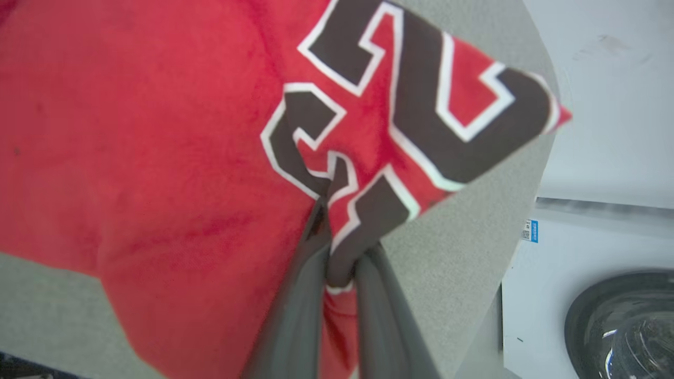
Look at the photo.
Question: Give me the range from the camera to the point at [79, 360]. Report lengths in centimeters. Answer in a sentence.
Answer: Relative to the camera, the point at [79, 360] sits at a depth of 12.8 cm.

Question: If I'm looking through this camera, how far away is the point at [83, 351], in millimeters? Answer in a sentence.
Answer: The distance between the lens and the point at [83, 351] is 128 mm.

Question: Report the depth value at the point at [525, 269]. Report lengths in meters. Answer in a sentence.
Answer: Looking through the camera, the point at [525, 269] is about 0.877 m away.

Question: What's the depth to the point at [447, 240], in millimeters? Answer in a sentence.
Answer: From the lens, the point at [447, 240] is about 223 mm away.

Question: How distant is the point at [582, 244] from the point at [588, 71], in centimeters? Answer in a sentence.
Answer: The distance separating the point at [588, 71] and the point at [582, 244] is roughly 52.1 cm.

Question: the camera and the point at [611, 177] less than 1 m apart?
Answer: Yes

